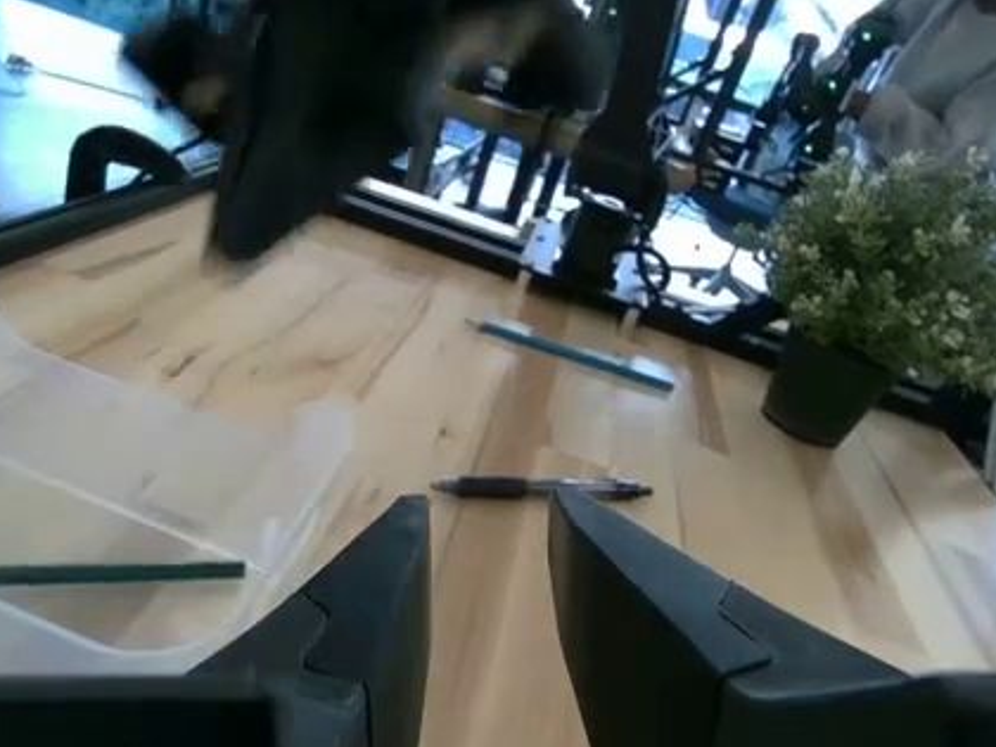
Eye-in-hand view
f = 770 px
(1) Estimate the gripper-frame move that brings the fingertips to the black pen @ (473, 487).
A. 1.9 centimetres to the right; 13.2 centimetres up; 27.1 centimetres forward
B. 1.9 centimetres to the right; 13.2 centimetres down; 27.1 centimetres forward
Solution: B.
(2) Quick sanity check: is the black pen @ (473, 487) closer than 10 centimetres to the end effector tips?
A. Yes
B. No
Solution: B.
